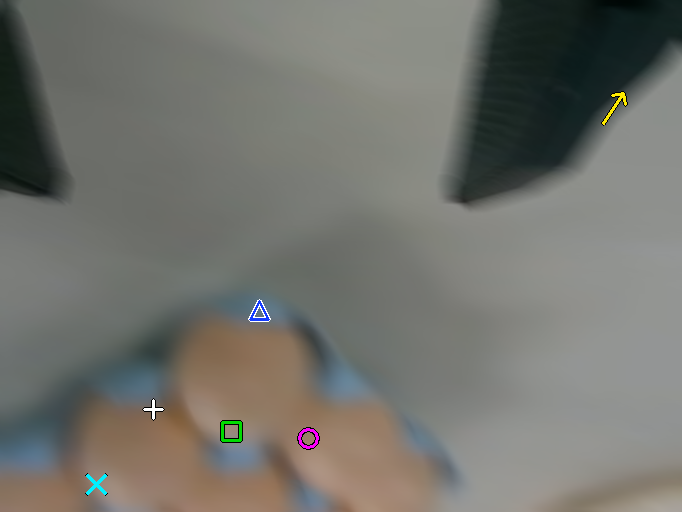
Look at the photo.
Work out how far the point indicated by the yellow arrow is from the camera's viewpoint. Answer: 66 mm
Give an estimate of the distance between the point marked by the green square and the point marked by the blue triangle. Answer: 43 mm
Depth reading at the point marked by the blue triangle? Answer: 193 mm
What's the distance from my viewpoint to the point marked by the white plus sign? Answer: 195 mm
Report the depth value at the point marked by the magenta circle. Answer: 204 mm
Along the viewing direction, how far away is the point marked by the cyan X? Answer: 198 mm
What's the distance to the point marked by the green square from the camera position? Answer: 199 mm
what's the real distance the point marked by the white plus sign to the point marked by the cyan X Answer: 34 mm
